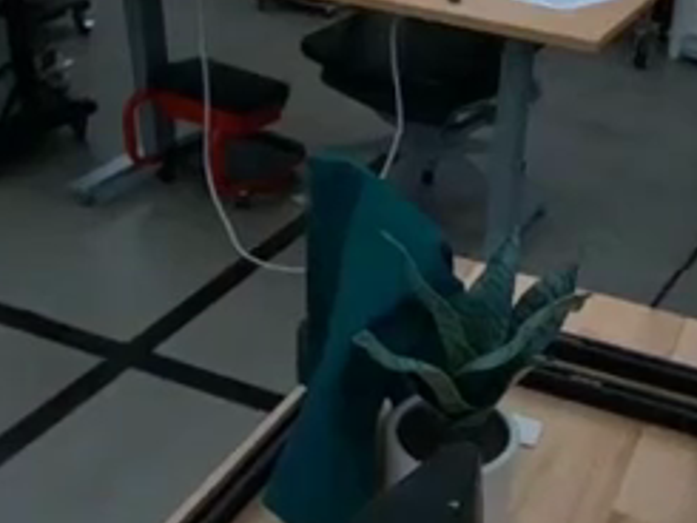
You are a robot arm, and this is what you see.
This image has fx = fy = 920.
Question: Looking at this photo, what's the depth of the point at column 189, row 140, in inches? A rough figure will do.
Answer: About 143 in.

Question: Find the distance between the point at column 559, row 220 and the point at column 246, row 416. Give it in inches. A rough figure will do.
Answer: About 57 in.

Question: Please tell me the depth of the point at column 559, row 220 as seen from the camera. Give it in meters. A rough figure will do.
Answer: About 3.24 m.

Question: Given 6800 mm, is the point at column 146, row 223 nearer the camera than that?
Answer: Yes.

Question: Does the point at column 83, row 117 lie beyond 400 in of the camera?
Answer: No.

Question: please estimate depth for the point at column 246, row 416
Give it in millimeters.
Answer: About 2320 mm.

